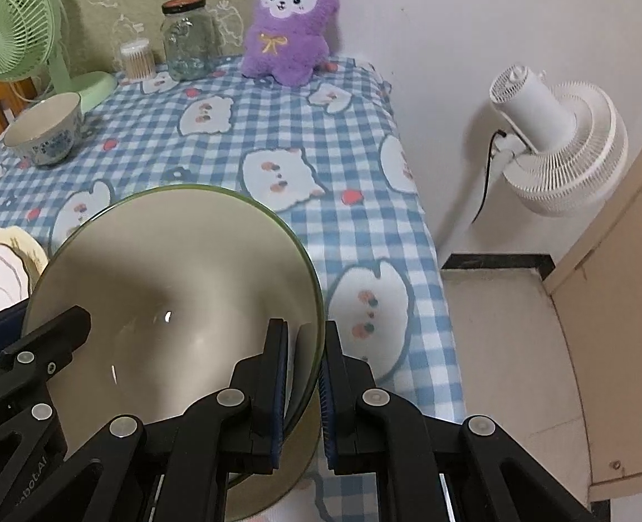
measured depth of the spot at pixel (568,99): 18.3 inches
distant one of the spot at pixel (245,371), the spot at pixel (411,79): the spot at pixel (411,79)
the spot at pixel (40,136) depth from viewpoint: 11.3 inches
